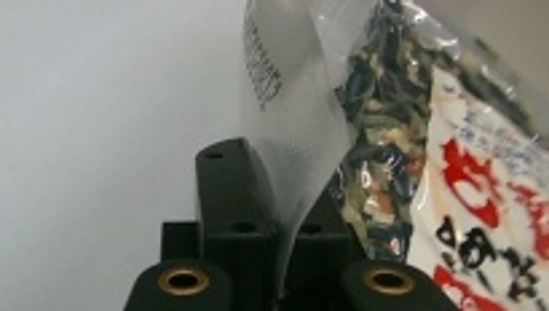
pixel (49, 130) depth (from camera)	197 mm
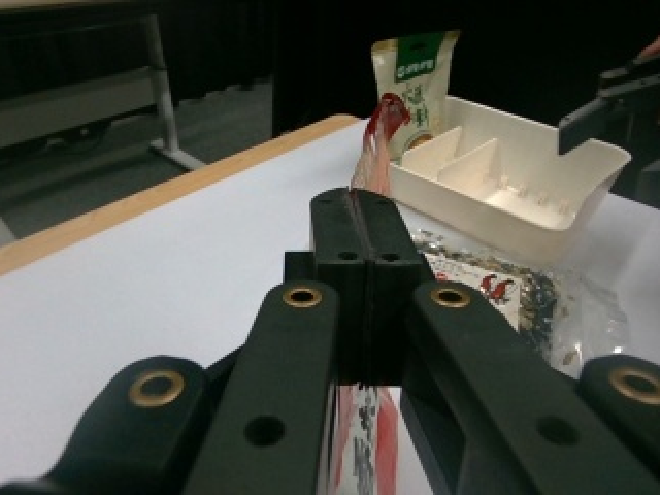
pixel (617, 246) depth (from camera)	494 mm
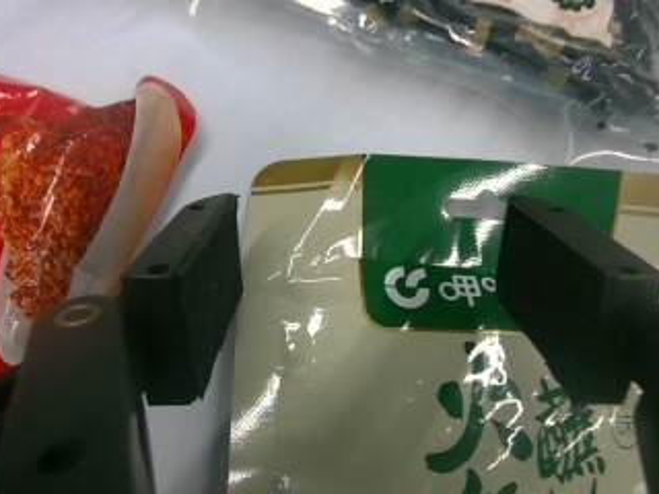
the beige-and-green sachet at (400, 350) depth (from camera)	103 mm
